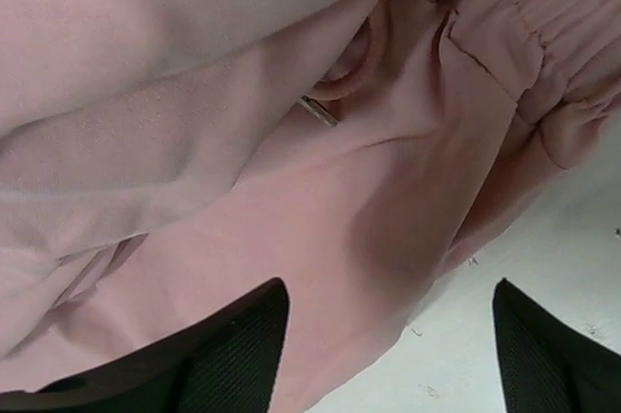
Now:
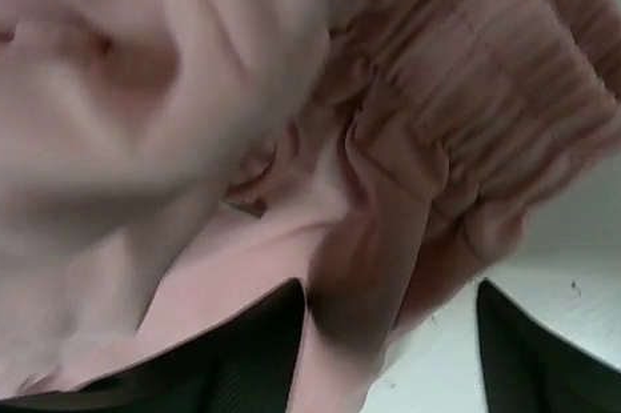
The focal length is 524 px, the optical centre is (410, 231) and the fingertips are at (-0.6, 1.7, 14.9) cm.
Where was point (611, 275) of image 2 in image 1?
out of view
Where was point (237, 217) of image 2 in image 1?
[313, 122]
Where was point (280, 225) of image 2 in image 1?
[347, 141]
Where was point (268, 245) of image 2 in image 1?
[329, 164]
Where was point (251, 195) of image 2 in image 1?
[337, 92]
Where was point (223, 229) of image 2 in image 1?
[295, 136]
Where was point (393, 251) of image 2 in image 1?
[473, 145]
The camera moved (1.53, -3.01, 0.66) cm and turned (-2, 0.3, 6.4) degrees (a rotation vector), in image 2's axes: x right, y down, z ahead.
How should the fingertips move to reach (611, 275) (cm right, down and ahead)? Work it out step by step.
Same point in image 1: out of view, so can't triangulate
Depth by eye ≈ 15.7 cm
Right of the camera = (x - centre x) · depth / focal length = (611 - 410) · 15.7 / 524 = 6.0 cm
Down from the camera = (y - centre y) · depth / focal length = (275 - 231) · 15.7 / 524 = 1.3 cm
Offset = (right, down, depth) - fingertips = (6.0, 1.3, 15.7) - (-0.6, 1.7, 14.9) = (6.6, -0.4, 0.8) cm
Between the fingers? no
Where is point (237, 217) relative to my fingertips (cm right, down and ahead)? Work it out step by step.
Same point in image 1: (313, 122)
Lens distortion: small
Corrected for the turn = (313, 122) rotated by (2, -0.3, -6.4) degrees = (297, 114)
Shift in y = 114 - 217 = -103 px
Pixels from centre = 114 - 231 = -117 px
Depth = (focal length · move down - pixels from centre · move ahead) / shift = (524 · (-3.01) - (-117) · 0.66) / (-103) = (-1577.24 - (-77.22)) / (-103) = -1500.02 / (-103) = 14.6 cm
Right of the camera = (x - centre x) · depth / focal length = (237 - 410) · 14.6 / 524 = -4.8 cm
Down from the camera = (y - centre y) · depth / focal length = (217 - 231) · 14.6 / 524 = -0.4 cm
Offset = (right, down, depth) - fingertips = (-4.8, -0.4, 14.6) - (-0.6, 1.7, 14.9) = (-4.2, -2.1, -0.3) cm
Between the fingers? maybe
